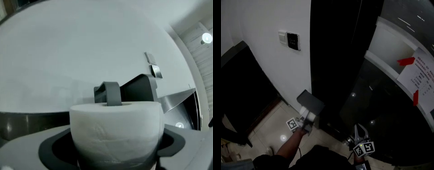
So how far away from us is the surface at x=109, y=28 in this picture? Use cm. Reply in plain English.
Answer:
Measured from the camera, the surface at x=109, y=28 is 43.6cm away.
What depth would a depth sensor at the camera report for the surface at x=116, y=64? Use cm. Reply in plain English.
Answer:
The camera depth at the surface at x=116, y=64 is 34.8cm.
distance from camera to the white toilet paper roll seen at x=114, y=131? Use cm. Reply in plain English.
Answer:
Along the camera's viewing axis, the white toilet paper roll seen at x=114, y=131 is 6.2cm out.
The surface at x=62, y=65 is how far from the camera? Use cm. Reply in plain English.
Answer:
The camera's distance to the surface at x=62, y=65 comes out to 25.5cm.
